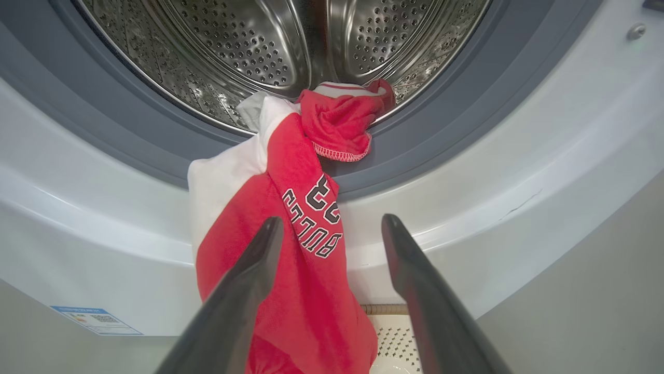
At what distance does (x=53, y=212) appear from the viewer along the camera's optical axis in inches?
7.50

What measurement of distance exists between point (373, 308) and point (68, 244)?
0.326 m

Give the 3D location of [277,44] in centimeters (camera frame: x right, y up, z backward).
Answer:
(-9.9, 28.3, -45.1)

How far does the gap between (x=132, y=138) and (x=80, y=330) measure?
0.448m

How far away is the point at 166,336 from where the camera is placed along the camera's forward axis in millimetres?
406

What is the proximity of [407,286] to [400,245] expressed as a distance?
14mm

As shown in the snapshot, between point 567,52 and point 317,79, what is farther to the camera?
point 317,79

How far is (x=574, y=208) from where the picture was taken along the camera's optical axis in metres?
0.212

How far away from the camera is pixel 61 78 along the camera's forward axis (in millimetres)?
141

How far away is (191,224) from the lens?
0.198 m

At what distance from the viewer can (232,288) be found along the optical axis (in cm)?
7.2

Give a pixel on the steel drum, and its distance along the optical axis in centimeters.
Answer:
[259,47], 45.4 centimeters

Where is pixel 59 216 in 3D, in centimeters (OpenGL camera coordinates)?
(-21.9, -1.2, -19.3)

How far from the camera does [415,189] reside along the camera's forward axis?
0.704 feet

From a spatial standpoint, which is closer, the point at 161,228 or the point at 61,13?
the point at 61,13

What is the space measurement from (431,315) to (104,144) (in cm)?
21.9

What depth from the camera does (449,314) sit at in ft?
0.203
